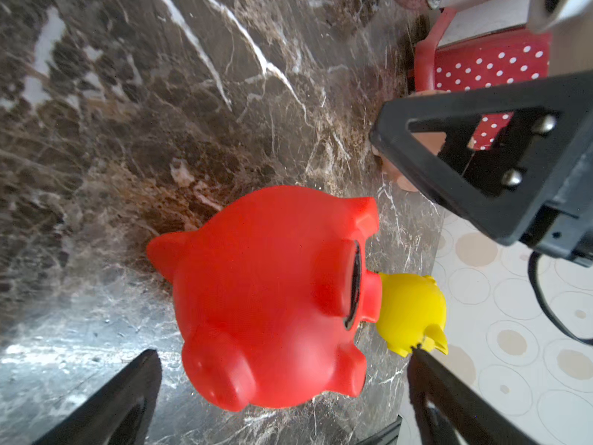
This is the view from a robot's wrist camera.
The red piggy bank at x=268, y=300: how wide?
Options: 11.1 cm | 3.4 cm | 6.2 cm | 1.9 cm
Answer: 11.1 cm
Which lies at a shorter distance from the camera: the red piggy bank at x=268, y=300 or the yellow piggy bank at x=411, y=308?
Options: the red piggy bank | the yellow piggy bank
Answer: the red piggy bank
